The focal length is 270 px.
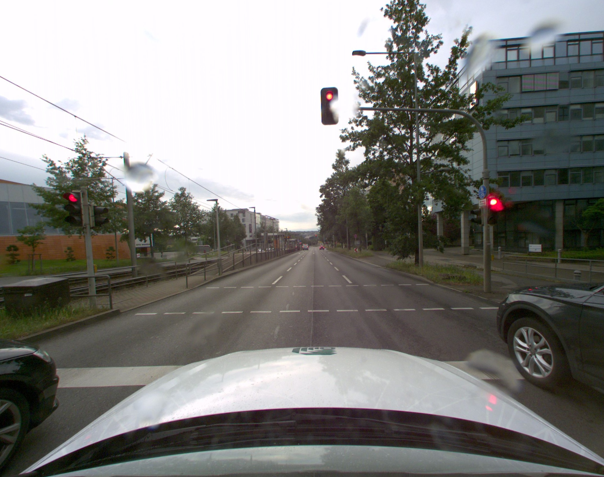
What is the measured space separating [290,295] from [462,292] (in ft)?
18.1

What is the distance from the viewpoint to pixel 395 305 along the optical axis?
263 inches

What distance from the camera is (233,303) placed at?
7.52 metres

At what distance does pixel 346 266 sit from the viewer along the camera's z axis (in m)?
19.7

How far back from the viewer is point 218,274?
14.5 m

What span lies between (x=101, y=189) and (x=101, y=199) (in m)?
1.54

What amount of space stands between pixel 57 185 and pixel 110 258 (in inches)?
897

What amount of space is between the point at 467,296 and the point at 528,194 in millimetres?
29603

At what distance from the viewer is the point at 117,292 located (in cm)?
1062

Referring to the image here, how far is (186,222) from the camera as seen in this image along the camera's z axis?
51.4 metres

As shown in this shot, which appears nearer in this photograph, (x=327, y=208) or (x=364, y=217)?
(x=364, y=217)

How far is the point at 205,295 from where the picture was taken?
29.0 ft

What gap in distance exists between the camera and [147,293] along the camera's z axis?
952cm

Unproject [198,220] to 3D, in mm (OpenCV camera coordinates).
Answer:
(-20283, -3416, 52950)

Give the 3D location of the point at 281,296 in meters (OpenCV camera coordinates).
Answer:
(-0.62, 1.81, 8.26)

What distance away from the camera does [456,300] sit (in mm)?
7090

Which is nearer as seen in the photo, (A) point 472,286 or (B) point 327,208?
(A) point 472,286

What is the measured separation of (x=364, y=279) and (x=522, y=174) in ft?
92.3

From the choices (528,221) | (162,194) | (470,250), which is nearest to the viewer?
(528,221)

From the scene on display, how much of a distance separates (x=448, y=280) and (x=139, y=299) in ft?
36.9

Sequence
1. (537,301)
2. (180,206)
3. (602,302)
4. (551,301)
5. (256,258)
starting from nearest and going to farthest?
(602,302), (551,301), (537,301), (256,258), (180,206)

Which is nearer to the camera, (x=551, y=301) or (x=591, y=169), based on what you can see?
(x=551, y=301)

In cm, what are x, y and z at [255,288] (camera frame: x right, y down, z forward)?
(-177, 190, 1008)
